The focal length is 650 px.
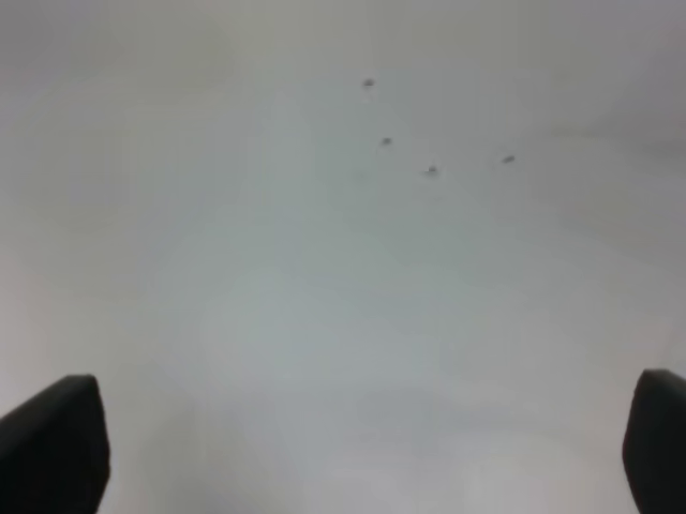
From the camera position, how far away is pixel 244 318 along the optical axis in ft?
0.953

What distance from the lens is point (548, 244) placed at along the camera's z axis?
0.876ft

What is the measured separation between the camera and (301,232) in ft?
0.920

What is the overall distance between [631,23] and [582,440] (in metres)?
0.167

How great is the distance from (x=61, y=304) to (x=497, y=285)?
196 mm

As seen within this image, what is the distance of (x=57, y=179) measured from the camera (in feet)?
0.957

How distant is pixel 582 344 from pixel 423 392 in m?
0.068

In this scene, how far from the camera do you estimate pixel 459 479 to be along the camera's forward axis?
0.927ft

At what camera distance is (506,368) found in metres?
0.275

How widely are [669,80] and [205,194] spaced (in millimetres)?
191

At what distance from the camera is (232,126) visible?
0.278 m

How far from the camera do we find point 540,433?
27.5cm

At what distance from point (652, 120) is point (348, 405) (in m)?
0.170

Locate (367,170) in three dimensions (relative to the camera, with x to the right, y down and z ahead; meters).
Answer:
(0.010, -0.034, 0.272)

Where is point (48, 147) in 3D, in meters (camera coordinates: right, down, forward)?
(-0.130, -0.047, 0.292)

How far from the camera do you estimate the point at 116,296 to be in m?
0.297

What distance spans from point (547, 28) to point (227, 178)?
0.468 feet

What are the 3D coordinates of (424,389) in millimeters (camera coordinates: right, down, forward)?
(36, 59, 282)
